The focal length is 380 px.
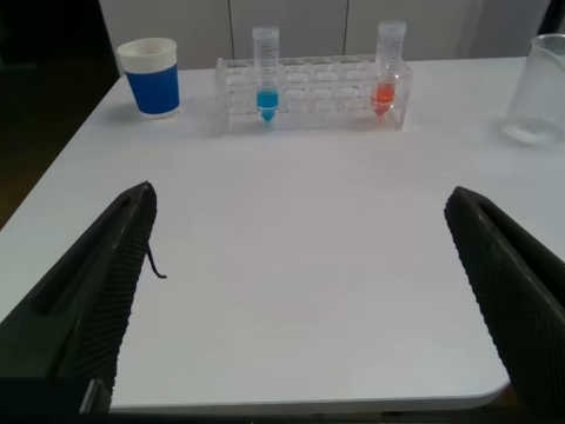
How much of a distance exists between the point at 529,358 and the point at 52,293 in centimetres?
10.0

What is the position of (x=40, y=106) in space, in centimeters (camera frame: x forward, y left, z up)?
(224.8, 148.4, 64.6)

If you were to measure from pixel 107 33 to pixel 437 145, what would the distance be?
3.724ft

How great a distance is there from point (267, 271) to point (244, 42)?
3.955 ft

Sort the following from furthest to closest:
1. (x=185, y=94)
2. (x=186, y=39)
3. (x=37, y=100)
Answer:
(x=37, y=100) → (x=186, y=39) → (x=185, y=94)

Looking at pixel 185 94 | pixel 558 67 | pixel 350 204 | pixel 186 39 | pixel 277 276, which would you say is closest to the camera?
pixel 277 276

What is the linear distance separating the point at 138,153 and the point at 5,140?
6.607 feet

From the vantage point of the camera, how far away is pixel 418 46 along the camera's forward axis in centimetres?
119.3

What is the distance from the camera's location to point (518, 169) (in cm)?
42.8

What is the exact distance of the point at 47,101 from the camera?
2.301 metres

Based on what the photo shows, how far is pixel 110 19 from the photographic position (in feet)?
3.770

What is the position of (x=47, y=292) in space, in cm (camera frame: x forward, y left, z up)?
(7.6, 4.8, -1.7)

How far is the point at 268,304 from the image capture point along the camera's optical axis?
0.966 feet

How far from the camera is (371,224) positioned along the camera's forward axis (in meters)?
0.361

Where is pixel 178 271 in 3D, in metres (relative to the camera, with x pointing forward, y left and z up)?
(0.318, 0.088, -0.050)

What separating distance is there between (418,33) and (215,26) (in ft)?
2.146

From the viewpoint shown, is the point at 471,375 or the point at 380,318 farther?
the point at 380,318

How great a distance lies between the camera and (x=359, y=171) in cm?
42.6

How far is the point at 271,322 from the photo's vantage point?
0.927 feet

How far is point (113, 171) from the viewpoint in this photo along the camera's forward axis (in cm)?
43.1

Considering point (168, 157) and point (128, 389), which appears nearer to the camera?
point (128, 389)

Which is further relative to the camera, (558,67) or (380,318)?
(558,67)

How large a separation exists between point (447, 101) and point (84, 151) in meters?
0.503
